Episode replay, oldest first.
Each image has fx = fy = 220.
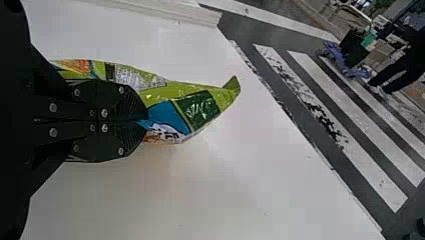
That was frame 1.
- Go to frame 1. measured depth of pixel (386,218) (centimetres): 167
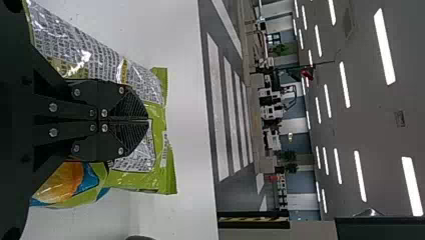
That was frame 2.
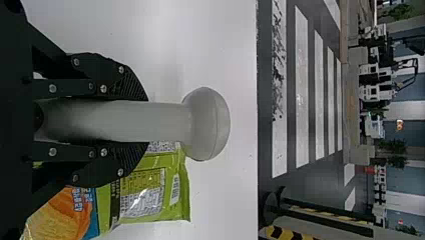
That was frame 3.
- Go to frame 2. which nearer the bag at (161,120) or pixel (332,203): bag at (161,120)
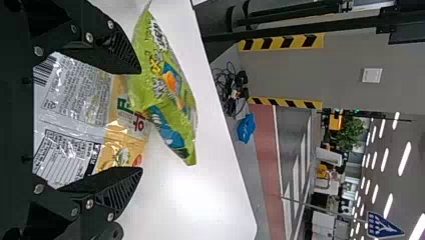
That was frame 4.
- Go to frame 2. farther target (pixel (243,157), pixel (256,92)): pixel (256,92)
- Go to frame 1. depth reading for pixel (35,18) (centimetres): 36
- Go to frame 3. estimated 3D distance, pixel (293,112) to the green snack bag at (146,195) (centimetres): 285
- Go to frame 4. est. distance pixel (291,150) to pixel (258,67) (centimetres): 332
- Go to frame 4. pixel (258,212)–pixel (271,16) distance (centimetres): 281
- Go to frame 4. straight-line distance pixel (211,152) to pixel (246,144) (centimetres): 209
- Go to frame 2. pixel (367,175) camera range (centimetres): 499
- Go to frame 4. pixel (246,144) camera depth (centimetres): 267
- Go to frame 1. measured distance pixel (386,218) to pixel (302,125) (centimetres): 95
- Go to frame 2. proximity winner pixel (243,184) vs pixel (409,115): pixel (409,115)
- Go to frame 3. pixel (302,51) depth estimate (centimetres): 318
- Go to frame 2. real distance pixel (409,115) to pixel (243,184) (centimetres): 304
